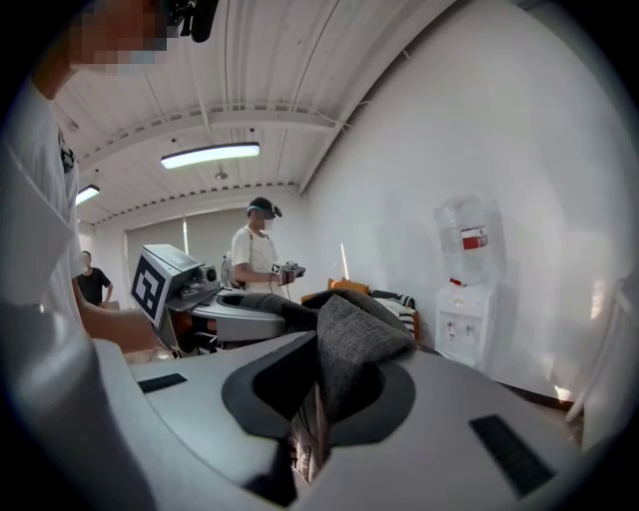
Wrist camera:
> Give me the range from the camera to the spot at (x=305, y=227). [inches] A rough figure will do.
126 inches
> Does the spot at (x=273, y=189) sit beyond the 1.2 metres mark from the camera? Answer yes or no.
yes
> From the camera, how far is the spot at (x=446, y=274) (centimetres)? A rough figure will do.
71 centimetres
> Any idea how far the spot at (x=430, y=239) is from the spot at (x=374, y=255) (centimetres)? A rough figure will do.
67 centimetres
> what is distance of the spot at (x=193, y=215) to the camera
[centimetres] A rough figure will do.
249 centimetres
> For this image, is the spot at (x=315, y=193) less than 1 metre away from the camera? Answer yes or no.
no
